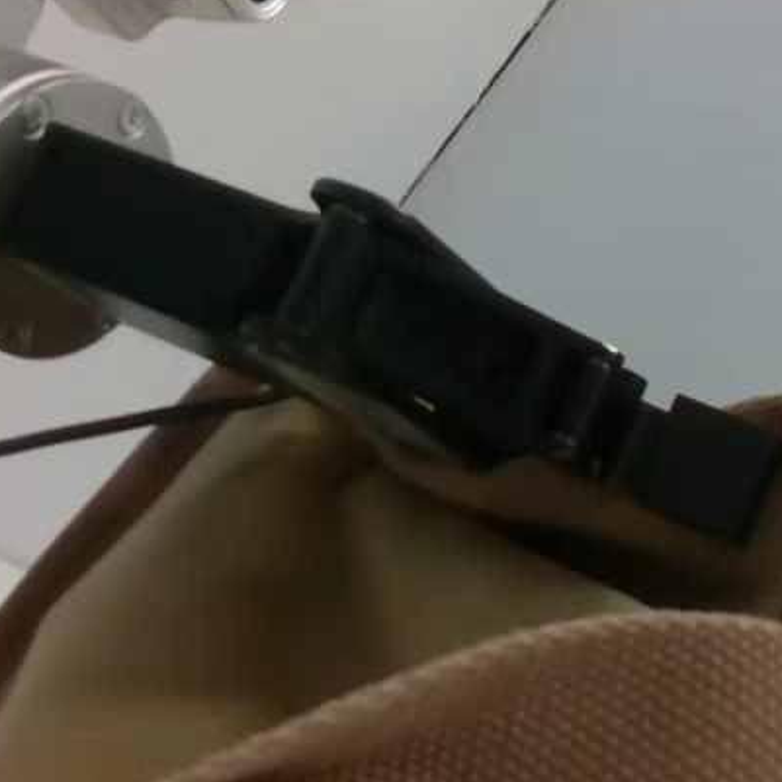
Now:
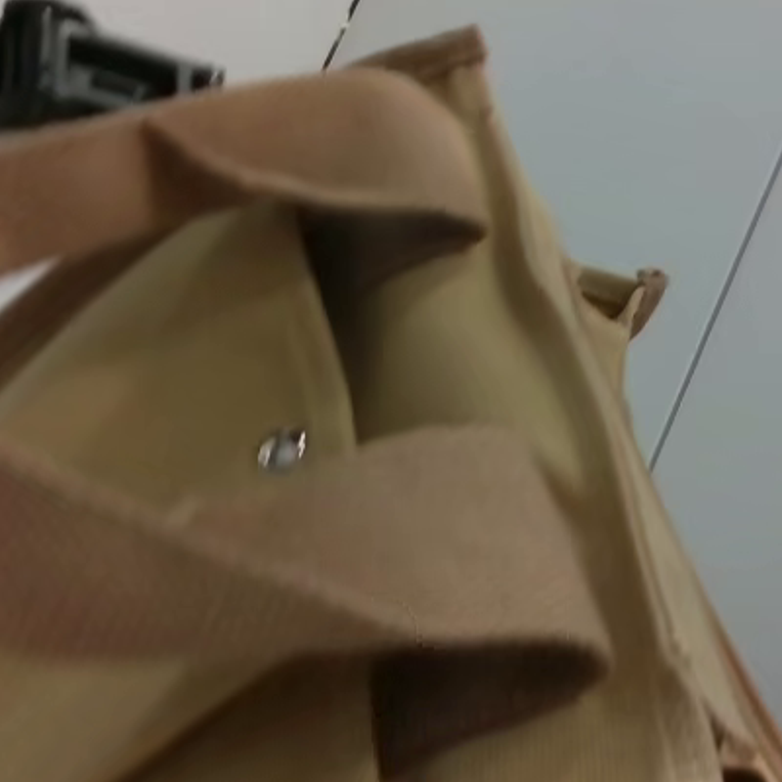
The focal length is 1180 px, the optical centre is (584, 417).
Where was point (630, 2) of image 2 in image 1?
[772, 131]
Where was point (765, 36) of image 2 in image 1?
out of view
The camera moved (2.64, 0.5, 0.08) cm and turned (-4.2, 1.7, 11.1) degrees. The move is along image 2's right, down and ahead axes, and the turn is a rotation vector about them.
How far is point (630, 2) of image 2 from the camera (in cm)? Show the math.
In image 1: (772, 131)
Lens distortion: small
Without the rotation = (772, 131) rotated by (4.2, -1.7, -11.1) degrees = (672, 11)
Shift in x = 672 - 630 = 42 px
Pixels from centre = 672 - 584 = 88 px
Depth = (focal length · move right - pixels from centre · move ahead) / shift = (1180 · 2.64 - 88 · 0.08) / 42 = (3115.2 - 7.04) / 42 = 3108.16 / 42 = 74.0 cm
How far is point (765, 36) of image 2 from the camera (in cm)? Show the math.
In image 1: out of view, so can't triangulate
Estimated depth ≈ 68.5 cm
